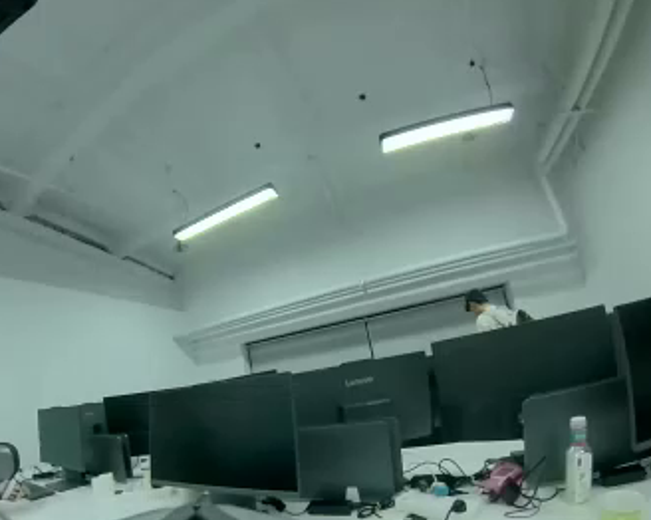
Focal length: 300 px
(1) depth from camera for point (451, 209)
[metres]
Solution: 3.82 metres
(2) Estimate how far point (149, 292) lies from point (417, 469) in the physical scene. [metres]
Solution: 3.87 metres
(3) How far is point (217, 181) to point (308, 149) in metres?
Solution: 1.04 metres
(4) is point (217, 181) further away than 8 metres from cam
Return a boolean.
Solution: false
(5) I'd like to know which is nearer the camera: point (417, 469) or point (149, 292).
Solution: point (417, 469)
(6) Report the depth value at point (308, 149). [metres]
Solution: 3.26 metres
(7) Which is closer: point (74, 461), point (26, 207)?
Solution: point (74, 461)
